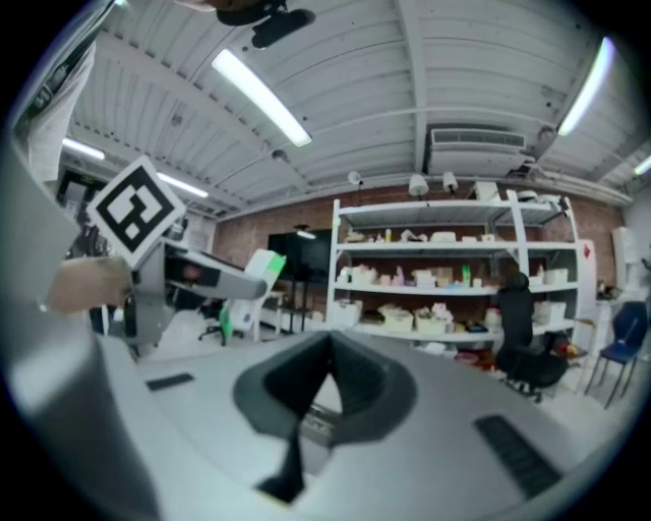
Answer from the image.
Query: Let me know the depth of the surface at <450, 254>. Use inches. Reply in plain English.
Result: The surface at <450, 254> appears at a camera distance of 62.3 inches.
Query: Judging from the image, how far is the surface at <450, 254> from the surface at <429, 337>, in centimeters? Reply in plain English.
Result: The distance from the surface at <450, 254> to the surface at <429, 337> is 106.1 centimeters.
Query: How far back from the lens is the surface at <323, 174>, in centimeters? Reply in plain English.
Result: In camera coordinates, the surface at <323, 174> has a depth of 252.4 centimeters.
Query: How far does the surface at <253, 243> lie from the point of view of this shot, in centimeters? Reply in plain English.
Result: The estimated depth of the surface at <253, 243> from the camera is 321.6 centimeters.
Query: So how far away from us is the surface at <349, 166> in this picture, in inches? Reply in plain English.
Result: The estimated depth of the surface at <349, 166> from the camera is 89.2 inches.
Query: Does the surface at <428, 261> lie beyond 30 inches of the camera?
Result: Yes.
